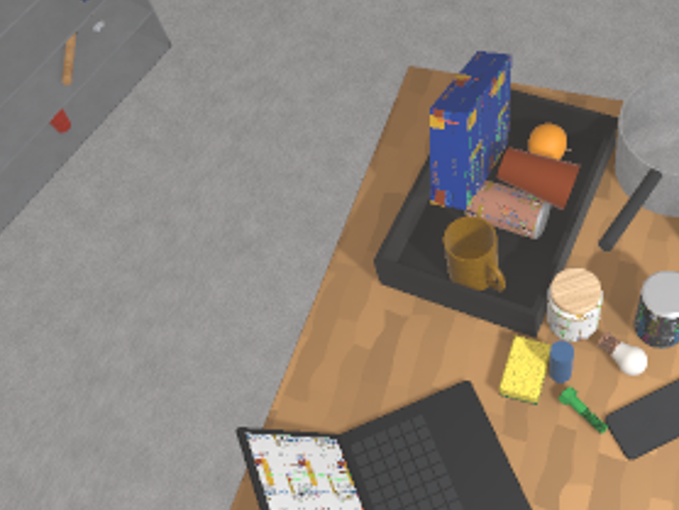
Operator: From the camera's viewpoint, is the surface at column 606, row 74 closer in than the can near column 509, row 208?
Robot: nope
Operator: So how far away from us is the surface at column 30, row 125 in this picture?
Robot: The camera is 244 cm from the surface at column 30, row 125.
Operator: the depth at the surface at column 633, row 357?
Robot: 120 cm or so.
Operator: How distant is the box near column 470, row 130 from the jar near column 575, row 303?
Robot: roughly 29 cm
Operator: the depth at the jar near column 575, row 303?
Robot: Around 120 cm.
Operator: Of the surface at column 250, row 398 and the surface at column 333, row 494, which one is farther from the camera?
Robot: The surface at column 250, row 398 is further.
